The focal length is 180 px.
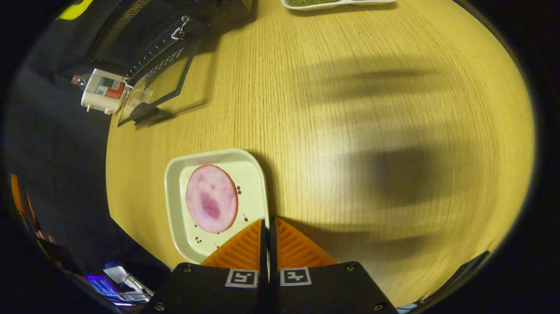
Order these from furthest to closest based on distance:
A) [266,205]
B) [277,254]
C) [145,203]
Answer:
[145,203] > [266,205] > [277,254]

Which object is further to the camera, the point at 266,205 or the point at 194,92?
the point at 194,92

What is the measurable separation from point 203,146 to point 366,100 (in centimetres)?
17.5

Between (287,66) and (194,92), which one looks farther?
(194,92)

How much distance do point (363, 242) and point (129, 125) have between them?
511 millimetres

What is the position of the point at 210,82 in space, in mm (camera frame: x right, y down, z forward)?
(-89, -110, 198)

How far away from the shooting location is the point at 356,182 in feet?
0.41

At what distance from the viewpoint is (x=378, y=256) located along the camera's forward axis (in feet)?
0.36

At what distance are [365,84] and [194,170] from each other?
0.633 feet

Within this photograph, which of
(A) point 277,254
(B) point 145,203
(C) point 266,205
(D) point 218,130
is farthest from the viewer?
(B) point 145,203

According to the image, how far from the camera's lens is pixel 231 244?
10.2cm

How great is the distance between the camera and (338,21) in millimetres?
131

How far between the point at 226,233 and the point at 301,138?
0.425 ft

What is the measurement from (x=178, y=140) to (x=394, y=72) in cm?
26.5

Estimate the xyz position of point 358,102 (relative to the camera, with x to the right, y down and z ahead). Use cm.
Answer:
(6.4, -4.9, 12.7)

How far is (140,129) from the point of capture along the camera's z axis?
0.908 ft

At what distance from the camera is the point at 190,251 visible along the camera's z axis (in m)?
0.17

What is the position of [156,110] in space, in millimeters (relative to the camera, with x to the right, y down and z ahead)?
(-176, -75, 201)

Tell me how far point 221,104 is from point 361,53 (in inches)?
6.32

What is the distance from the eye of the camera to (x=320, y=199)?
13.5 centimetres

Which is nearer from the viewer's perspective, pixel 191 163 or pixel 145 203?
pixel 191 163

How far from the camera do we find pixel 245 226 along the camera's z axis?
15.4cm

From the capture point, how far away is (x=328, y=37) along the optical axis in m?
0.14
